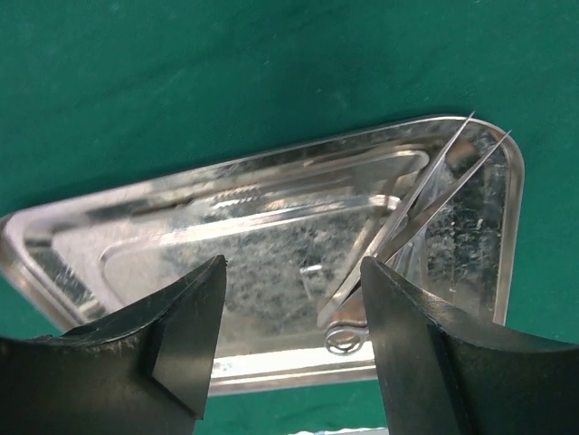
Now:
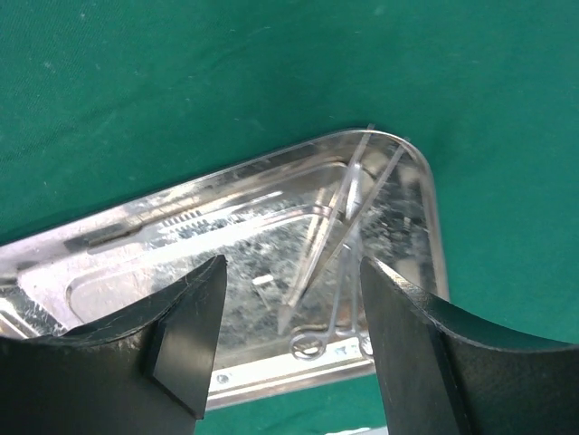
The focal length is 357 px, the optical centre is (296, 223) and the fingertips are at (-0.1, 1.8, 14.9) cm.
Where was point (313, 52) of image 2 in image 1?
[421, 19]
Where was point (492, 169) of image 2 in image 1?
out of view
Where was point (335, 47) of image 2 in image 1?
[448, 16]
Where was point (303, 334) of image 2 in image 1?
[341, 329]
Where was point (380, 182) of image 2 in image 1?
[462, 178]
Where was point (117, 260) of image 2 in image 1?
[159, 232]
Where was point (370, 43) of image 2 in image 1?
[490, 15]
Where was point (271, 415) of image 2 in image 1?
[291, 405]
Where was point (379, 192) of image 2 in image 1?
[458, 189]
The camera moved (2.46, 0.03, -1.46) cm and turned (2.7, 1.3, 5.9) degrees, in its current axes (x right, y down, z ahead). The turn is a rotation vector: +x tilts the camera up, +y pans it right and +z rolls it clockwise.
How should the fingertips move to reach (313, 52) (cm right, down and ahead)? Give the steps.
In image 1: (421, 19)
Lens distortion: small
Without the rotation = (421, 19) rotated by (-2.7, -1.3, -5.9) degrees = (389, 31)
Parallax in x = 389 - 313 = 76 px
Pixels from centre = 389 - 296 = 93 px
Depth = (focal length * move right - pixels from centre * move ahead) / parallax = (357 * 2.46 - 93 * (-1.46)) / 76 = (878.22 - (-135.78)) / 76 = 1014 / 76 = 13.3 cm
Right of the camera = (x - centre x) * depth / focal length = (313 - 296) * 13.3 / 357 = 0.6 cm
Down from the camera = (y - centre y) * depth / focal length = (52 - 223) * 13.3 / 357 = -6.4 cm
Offset = (right, down, depth) - fingertips = (0.6, -6.4, 13.3) - (-0.1, 1.8, 14.9) = (0.7, -8.2, -1.6) cm
Would closing now pinch that exact spot? no
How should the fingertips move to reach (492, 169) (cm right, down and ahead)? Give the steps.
In image 1: out of view, so can't triangulate
Depth: about 16.4 cm
Right of the camera = (x - centre x) * depth / focal length = (492 - 296) * 16.4 / 357 = 9.0 cm
Down from the camera = (y - centre y) * depth / focal length = (169 - 223) * 16.4 / 357 = -2.5 cm
Offset = (right, down, depth) - fingertips = (9.0, -2.5, 16.4) - (-0.1, 1.8, 14.9) = (9.1, -4.3, 1.5) cm
Would closing now pinch that exact spot? no
